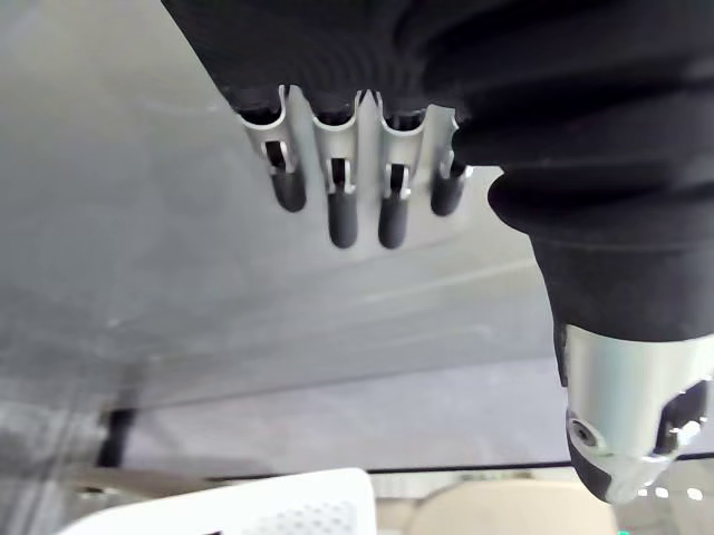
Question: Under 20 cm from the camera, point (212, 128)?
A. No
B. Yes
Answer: B.

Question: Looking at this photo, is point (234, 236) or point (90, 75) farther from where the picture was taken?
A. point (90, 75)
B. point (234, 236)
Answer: B.

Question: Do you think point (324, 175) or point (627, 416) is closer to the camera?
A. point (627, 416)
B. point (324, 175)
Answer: A.

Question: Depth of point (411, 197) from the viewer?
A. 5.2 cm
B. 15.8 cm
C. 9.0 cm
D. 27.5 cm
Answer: B.

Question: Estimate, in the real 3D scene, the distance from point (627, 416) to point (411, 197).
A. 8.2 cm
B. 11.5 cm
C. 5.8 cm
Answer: B.

